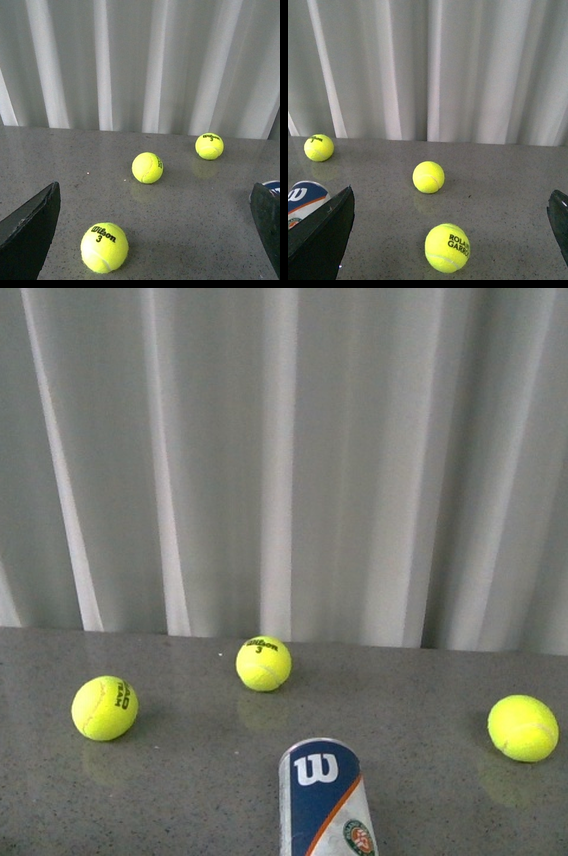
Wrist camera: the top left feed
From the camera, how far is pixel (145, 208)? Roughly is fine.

~44 centimeters.

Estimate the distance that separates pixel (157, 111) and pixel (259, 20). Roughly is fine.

~33 centimeters.

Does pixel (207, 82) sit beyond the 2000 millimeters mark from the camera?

No.

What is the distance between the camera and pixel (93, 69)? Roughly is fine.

~61 centimeters.

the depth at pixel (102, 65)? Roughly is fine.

~59 centimeters.

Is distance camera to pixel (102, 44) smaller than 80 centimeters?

Yes.

